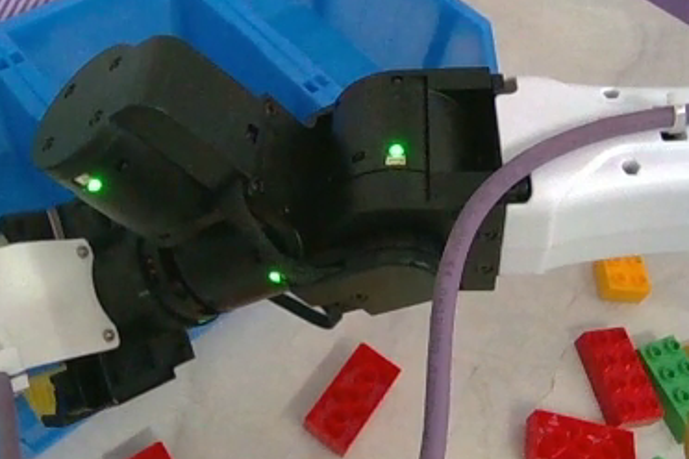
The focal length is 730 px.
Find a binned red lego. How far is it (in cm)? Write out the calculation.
Pixel: (349, 402)
Opposite edges: (322, 441), (380, 355)
Size in pixels = √((380 - 322)² + (441 - 355)²) = 104 px
Physical size ≈ 6.6 cm
Distance from the camera = focal length · physical size / size in pixels = 730 · 6.6 / 104 = 46.3 cm
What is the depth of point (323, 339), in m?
0.499
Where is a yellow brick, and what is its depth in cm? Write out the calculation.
Pixel: (625, 282)
Opposite edges: (597, 280), (649, 280)
Size in pixels = 649 - 597 = 52 px
Physical size ≈ 3.8 cm
Distance from the camera = focal length · physical size / size in pixels = 730 · 3.8 / 52 = 53.3 cm
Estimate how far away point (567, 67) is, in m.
0.702
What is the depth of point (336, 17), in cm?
69.0
